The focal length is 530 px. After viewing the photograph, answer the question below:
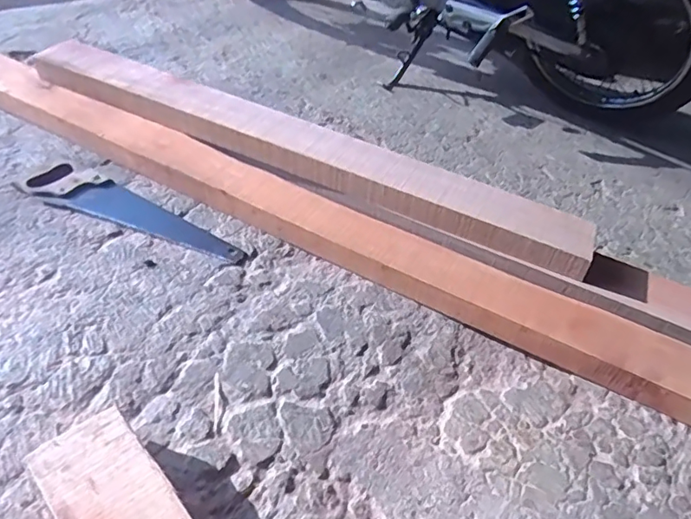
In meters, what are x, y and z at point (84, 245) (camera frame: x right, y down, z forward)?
(-0.513, -0.028, 1.081)

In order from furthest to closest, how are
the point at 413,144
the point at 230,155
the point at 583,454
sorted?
the point at 413,144
the point at 230,155
the point at 583,454

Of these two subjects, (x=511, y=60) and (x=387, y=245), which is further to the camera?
(x=511, y=60)

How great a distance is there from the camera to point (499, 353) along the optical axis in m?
0.968

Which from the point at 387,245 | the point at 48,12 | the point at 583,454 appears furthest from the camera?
the point at 48,12

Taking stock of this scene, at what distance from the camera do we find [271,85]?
156.2 centimetres

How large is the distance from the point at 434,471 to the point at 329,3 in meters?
1.780

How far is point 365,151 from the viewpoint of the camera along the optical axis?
1.170 m

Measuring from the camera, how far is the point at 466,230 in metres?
1.050

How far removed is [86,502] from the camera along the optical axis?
666mm

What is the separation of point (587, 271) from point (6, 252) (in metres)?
1.104

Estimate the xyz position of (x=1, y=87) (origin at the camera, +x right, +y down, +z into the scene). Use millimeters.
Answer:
(-816, -410, 1318)

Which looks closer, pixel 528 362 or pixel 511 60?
pixel 528 362

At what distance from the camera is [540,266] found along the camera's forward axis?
3.300ft

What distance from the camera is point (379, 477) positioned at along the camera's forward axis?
78.4 cm

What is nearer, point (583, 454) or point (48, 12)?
point (583, 454)

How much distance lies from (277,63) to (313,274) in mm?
898

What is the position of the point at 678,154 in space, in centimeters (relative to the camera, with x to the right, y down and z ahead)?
(95.0, -30.0, 145.6)

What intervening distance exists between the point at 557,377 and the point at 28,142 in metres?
1.273

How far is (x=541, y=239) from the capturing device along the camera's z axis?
3.244ft

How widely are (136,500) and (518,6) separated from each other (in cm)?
132.0

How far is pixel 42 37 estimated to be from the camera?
166.7 cm

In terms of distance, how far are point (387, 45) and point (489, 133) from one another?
0.511 meters
